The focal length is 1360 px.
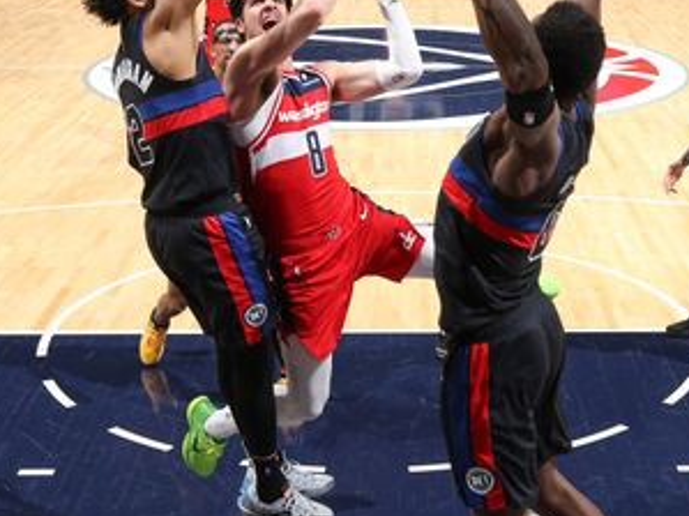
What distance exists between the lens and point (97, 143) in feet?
35.2

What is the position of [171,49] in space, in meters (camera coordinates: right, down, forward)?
(-0.56, -0.68, 4.47)

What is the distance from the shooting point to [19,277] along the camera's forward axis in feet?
25.7

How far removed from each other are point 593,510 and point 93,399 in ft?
9.64

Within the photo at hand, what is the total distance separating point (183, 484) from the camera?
5382 millimetres

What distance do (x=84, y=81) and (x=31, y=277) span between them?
554cm

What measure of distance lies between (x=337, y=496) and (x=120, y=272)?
3018 mm

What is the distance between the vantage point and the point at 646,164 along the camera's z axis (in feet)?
32.4

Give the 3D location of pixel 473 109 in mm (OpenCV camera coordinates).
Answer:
(1095, -1257, 11500)

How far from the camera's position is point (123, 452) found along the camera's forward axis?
5.65 meters

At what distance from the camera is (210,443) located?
4.93 metres

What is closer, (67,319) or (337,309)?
(337,309)

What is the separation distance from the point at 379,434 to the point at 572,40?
280cm

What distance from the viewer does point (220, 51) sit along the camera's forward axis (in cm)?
644

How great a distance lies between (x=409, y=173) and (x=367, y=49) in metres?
4.60

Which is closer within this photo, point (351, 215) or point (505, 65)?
point (505, 65)

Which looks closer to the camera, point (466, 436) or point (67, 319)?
point (466, 436)

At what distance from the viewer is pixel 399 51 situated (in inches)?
200

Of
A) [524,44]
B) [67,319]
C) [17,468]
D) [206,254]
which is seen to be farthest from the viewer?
[67,319]

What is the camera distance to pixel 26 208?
9.11 metres

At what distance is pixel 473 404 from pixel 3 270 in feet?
16.0

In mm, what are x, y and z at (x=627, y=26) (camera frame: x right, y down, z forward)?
(3286, -2683, 15645)

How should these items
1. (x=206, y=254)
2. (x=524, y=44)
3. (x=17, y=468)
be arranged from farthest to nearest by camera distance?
(x=17, y=468), (x=206, y=254), (x=524, y=44)
